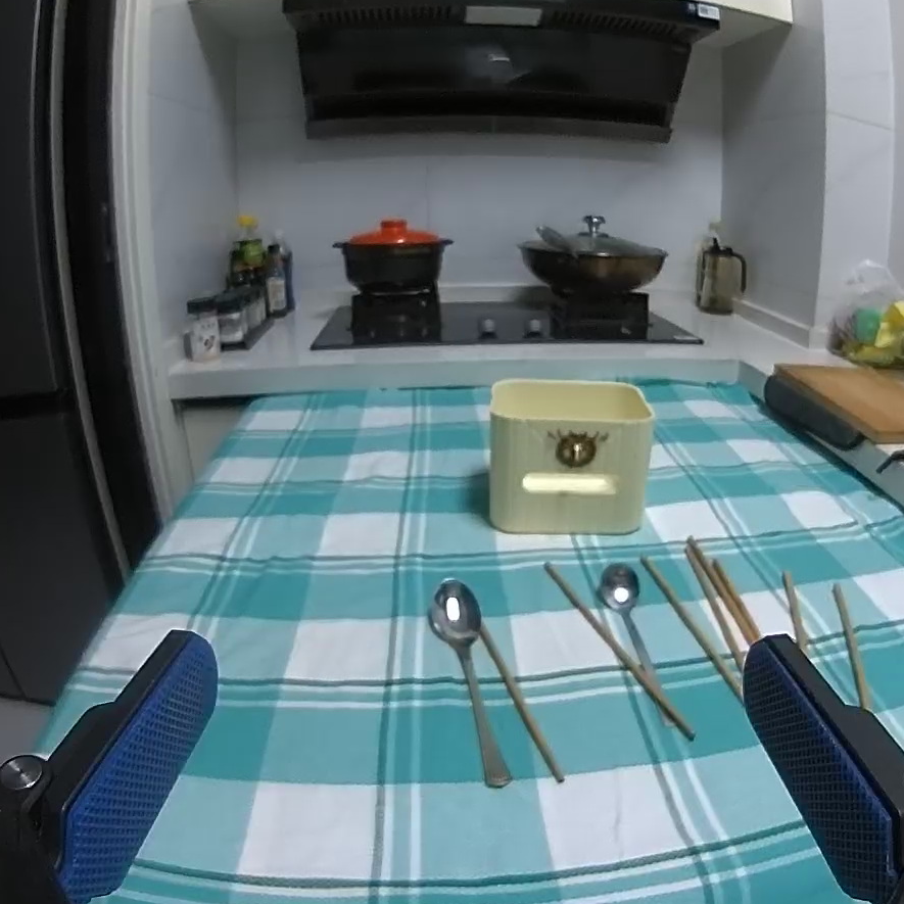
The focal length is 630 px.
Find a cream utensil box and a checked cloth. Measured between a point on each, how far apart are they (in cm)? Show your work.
Cream utensil box: at (569, 462), depth ≈ 59.7 cm
Checked cloth: at (330, 882), depth ≈ 27.8 cm
Offset in the image plane ≈ 28.0 cm
Depth offset = 59.7 - 27.8 = 31.9 cm
Distance = √(offset in the image plane² + depth offset²) = √(28.0² + 31.9²) = 42.4 cm
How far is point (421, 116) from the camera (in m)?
1.29
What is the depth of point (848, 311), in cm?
106.5
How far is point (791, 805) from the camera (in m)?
0.31
